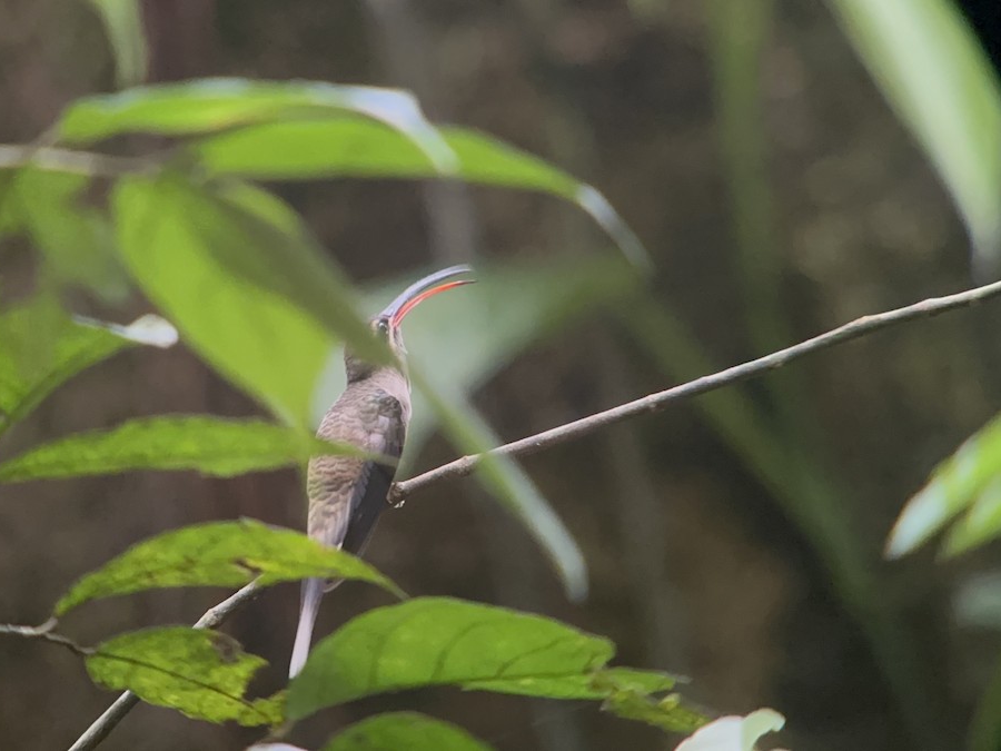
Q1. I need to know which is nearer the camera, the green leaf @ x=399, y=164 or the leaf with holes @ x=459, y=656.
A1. The green leaf is closest.

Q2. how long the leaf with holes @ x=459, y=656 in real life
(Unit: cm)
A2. Maybe 12.0 centimeters.

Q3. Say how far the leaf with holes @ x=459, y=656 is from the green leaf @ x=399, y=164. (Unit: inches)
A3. Straight line: 7.5 inches.

